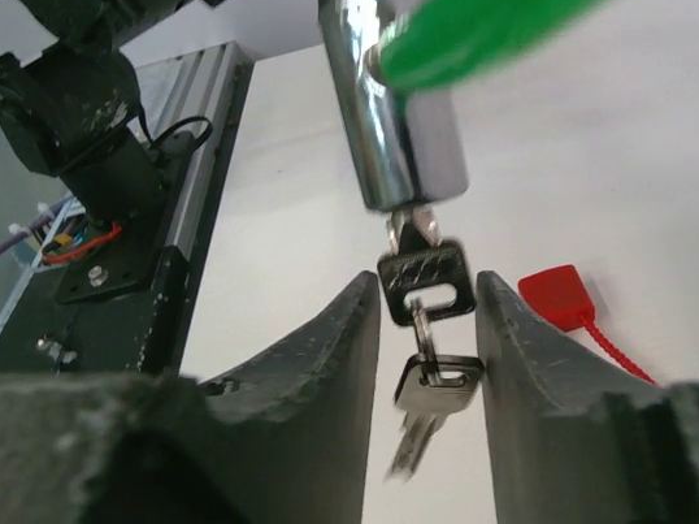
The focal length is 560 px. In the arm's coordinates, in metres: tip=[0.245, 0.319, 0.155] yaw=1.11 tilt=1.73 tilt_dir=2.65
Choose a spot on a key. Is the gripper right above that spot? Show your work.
Key: pixel (433, 394)
Where the gripper would land: (425, 279)
Error right in the picture ~ 0.004 m
Error up in the picture ~ -0.039 m
Picture right, in the arm's axes = (cos(yaw), sin(yaw)) = (cos(1.11), sin(1.11)) = (0.445, 0.896)
Picture up, in the arm's axes = (-sin(yaw), cos(yaw)) = (-0.896, 0.445)
Move = error right * picture right + error up * picture up = 0.004 * (0.445, 0.896) + (-0.039) * (-0.896, 0.445) = (0.037, -0.014) m
New position = tip + move = (0.245, 0.319) + (0.037, -0.014) = (0.282, 0.305) m
Length of the move = sqrt(0.037**2 + (-0.014)**2) = 0.040 m
Lined up (within 0.02 m)? 0.040 >= 0.02, so no
